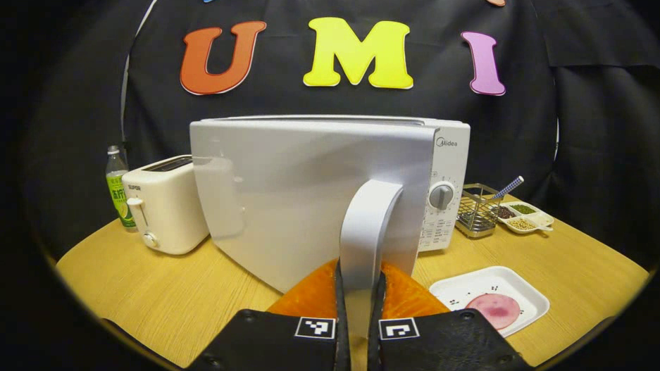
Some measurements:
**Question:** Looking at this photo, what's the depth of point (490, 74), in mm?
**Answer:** 545 millimeters

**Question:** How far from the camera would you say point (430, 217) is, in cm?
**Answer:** 31.4 centimeters

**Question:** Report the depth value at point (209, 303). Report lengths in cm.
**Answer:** 23.7 centimeters

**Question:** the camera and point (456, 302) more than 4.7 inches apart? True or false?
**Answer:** true

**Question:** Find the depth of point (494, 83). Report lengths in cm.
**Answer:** 55.3 centimeters

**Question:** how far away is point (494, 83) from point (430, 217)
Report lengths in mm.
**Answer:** 663 millimeters

